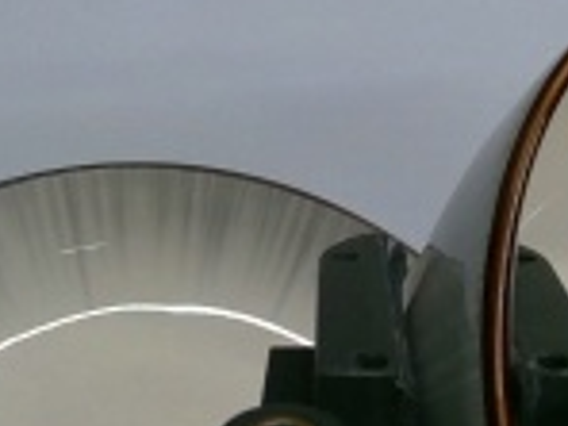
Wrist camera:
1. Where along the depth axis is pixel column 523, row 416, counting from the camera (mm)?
Roughly 69 millimetres from the viewpoint.
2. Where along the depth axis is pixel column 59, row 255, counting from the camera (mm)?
Roughly 200 millimetres from the viewpoint.
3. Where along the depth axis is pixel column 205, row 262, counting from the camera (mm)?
Roughly 207 millimetres from the viewpoint.
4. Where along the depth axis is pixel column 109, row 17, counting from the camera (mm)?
Roughly 268 millimetres from the viewpoint.
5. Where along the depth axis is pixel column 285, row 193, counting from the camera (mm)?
Roughly 204 millimetres from the viewpoint.
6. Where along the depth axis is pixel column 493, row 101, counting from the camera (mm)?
Roughly 280 millimetres from the viewpoint.
